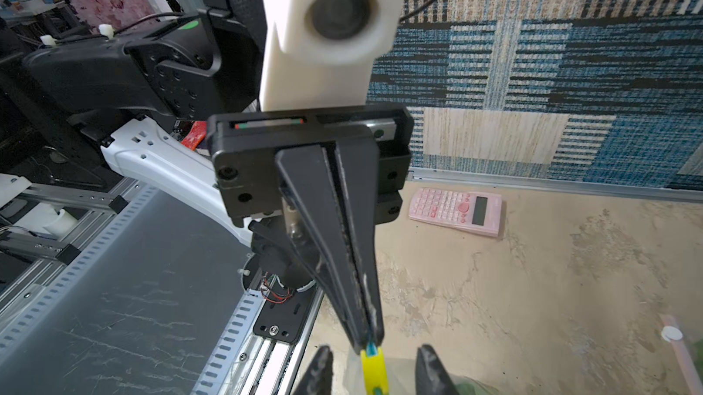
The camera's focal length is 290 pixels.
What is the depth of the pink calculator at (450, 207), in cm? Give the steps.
True size ≈ 15.7 cm
Edge pixels: (410, 201), (500, 216)
Size in pixels = √((500 − 410)² + (216 − 201)²) = 91 px
Distance from the camera = focal length × true size ÷ size in pixels = 290 × 15.7 ÷ 91 = 50.0 cm
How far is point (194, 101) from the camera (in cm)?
20.8
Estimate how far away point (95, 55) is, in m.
0.221
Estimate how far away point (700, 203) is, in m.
0.486
